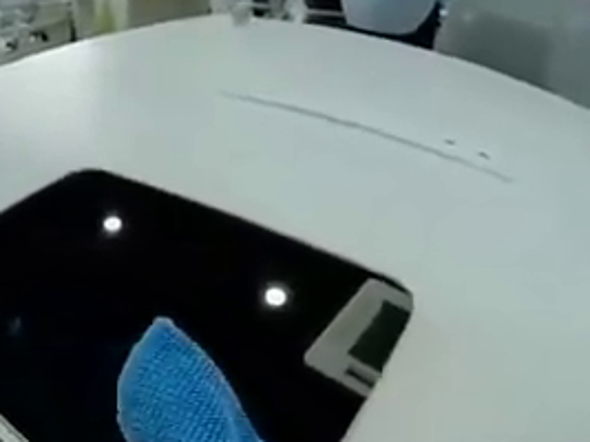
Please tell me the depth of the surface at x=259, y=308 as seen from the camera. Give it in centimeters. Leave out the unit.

19.5

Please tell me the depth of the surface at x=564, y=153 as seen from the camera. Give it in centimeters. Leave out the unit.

48.2

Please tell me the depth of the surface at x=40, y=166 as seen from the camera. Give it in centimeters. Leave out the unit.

30.9

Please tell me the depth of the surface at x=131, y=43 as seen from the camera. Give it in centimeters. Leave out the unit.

74.3

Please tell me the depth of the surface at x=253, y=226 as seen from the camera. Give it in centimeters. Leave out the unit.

24.9

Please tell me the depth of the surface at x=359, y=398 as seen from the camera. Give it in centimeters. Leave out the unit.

16.0

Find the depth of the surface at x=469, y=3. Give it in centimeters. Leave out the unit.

95.4

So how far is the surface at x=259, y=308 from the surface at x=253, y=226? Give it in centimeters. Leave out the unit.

6.4

